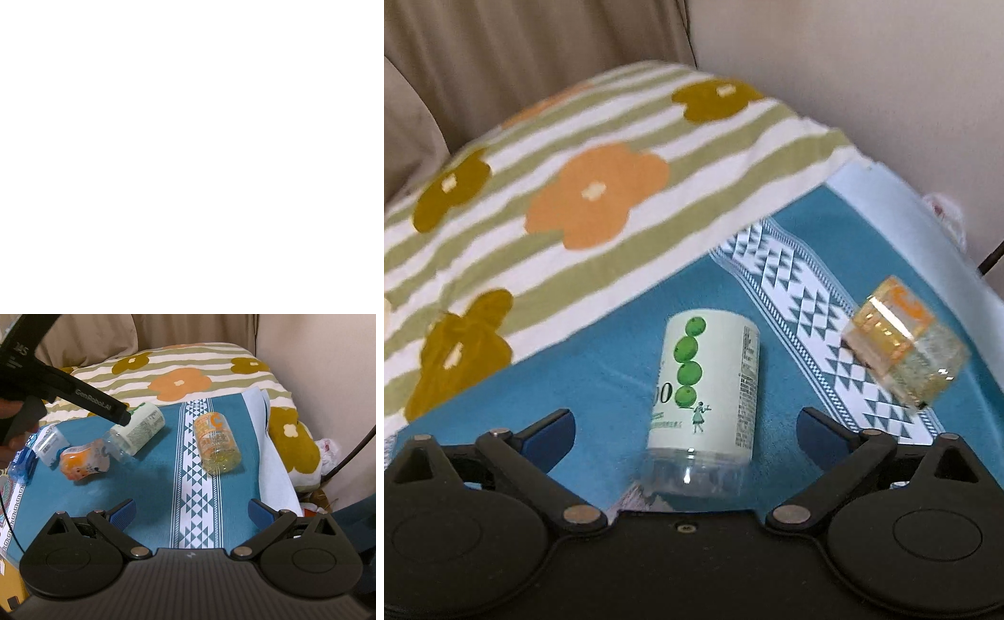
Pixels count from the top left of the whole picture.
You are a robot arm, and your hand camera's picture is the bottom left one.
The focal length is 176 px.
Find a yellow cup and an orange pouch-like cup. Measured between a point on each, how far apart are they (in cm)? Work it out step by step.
Yellow cup: pixel (217, 443), depth ≈ 23.3 cm
Orange pouch-like cup: pixel (82, 462), depth ≈ 24.4 cm
Gap in the image plane ≈ 21.2 cm
Depth gap = 24.4 - 23.3 = 1.1 cm
Straight-line distance = √(gap in the image plane² + depth gap²) = √(21.2² + 1.1²) = 21.2 cm
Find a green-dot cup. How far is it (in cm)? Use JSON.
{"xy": [139, 432], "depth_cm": 27.3}
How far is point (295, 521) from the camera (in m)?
0.076
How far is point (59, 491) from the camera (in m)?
0.276
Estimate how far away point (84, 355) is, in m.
1.167
